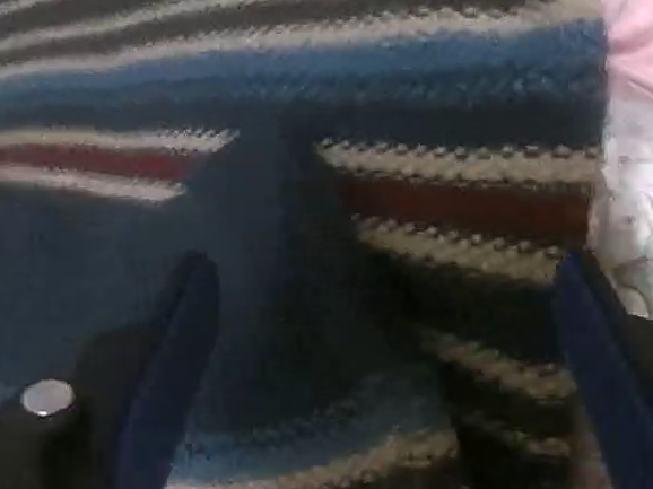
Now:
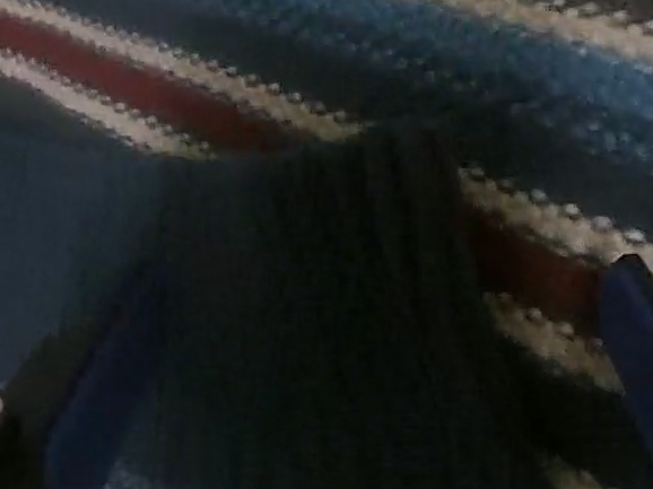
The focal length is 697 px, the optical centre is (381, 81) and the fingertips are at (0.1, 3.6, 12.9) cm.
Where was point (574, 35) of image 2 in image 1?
[380, 34]
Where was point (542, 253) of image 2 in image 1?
[388, 182]
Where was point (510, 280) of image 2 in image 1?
[373, 207]
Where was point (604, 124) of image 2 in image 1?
[409, 85]
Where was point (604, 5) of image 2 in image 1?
[394, 8]
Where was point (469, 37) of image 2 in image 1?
[325, 60]
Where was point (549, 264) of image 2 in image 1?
[394, 188]
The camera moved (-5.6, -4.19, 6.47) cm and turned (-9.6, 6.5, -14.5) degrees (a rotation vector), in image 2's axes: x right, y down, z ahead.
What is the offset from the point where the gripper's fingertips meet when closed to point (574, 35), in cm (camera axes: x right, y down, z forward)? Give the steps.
In image 1: (380, 34)
Lens distortion: small
Without the rotation = (380, 34) rotated by (9.6, -6.5, 14.5) degrees = (327, -94)
Shift in x = 327 - 574 = -247 px
Pixels from centre = 327 - 381 = -54 px
Depth = (focal length * move right - pixels from centre * move ahead) / shift = (697 * (-5.6) - (-54) * 6.47) / (-247) = (-3903.2 - (-349.38)) / (-247) = -3553.82 / (-247) = 14.4 cm
Right of the camera = (x - centre x) * depth / focal length = (574 - 381) * 14.4 / 697 = 4.0 cm
Down from the camera = (y - centre y) * depth / focal length = (35 - 81) * 14.4 / 697 = -1.0 cm
Offset = (right, down, depth) - fingertips = (4.0, -1.0, 14.4) - (0.1, 3.6, 12.9) = (3.9, -4.6, 1.5) cm
Would the fingertips close on that exact spot? no
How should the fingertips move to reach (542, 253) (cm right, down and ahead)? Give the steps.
In image 1: (388, 182)
Lens distortion: small
Without the rotation = (388, 182) rotated by (9.6, -6.5, 14.5) degrees = (299, 54)
Shift in x = 299 - 542 = -243 px
Pixels from centre = 299 - 381 = -82 px
Depth = (focal length * move right - pixels from centre * move ahead) / shift = (697 * (-5.6) - (-82) * 6.47) / (-243) = (-3903.2 - (-530.54)) / (-243) = -3372.66 / (-243) = 13.9 cm
Right of the camera ~ 3.4 cm
Down from the camera ~ 3.6 cm
Offset = (right, down, depth) - fingertips = (3.4, 3.6, 13.9) - (0.1, 3.6, 12.9) = (3.3, 0.0, 1.0) cm
Would the fingertips close on that exact spot? maybe
